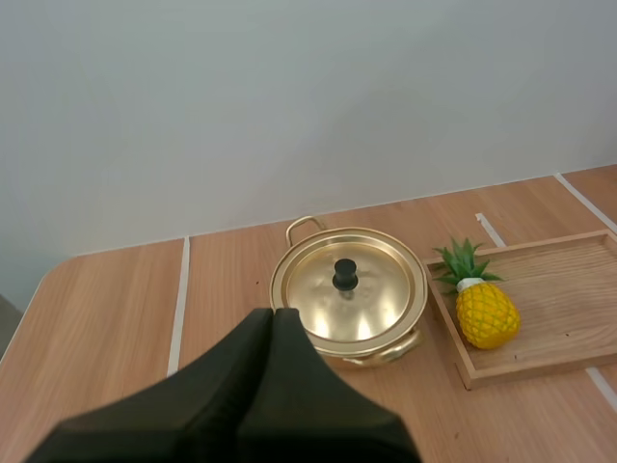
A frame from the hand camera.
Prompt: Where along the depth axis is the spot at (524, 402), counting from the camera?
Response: Estimated at 0.370m.

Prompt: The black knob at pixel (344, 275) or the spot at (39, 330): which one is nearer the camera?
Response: The black knob at pixel (344, 275), it seems.

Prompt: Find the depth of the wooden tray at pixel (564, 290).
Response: The depth is 0.448m.

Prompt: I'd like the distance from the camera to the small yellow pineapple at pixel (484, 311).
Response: Depth: 0.377m.

